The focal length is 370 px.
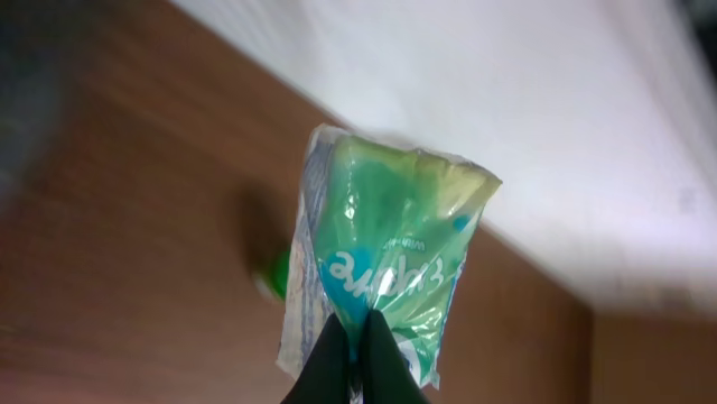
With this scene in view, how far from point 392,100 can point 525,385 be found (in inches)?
27.34

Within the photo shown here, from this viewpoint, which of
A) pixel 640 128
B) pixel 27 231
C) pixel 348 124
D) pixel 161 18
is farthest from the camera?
pixel 348 124

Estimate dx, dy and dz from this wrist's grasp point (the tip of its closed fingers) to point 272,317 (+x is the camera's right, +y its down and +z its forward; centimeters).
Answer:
(-11.2, 11.4, 37.6)

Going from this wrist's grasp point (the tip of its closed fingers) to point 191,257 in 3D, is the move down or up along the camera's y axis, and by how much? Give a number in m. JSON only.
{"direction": "down", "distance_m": 0.030}

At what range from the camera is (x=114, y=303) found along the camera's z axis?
372mm

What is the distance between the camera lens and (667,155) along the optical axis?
439 mm

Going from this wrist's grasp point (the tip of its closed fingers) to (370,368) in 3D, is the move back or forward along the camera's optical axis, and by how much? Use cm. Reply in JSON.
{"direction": "back", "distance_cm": 2.7}

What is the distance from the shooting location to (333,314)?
0.090m

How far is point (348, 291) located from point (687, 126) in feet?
1.571

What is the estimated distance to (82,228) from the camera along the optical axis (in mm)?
365

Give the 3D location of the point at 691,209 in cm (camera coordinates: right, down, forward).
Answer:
(47.8, 0.9, 51.8)

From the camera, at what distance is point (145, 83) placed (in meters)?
0.422

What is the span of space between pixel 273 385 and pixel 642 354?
983mm

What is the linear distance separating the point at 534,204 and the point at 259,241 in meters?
0.467

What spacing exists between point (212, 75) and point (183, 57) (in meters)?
0.038

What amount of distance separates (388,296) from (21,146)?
0.421 metres

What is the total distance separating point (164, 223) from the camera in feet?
1.349

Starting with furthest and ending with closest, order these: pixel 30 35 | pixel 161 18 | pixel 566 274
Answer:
pixel 566 274 → pixel 161 18 → pixel 30 35

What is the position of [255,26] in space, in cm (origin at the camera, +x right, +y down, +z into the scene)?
(-12.8, -21.8, 44.7)

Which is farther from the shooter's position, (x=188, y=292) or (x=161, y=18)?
(x=161, y=18)

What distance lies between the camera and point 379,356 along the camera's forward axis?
0.072 metres

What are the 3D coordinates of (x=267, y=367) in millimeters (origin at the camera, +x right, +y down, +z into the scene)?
(-117, 208, 457)

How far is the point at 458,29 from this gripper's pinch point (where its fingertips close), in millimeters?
360

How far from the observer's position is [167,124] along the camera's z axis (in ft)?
1.411

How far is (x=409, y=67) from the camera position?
436mm

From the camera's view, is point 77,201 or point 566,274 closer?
point 77,201

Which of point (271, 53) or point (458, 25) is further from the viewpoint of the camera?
point (271, 53)
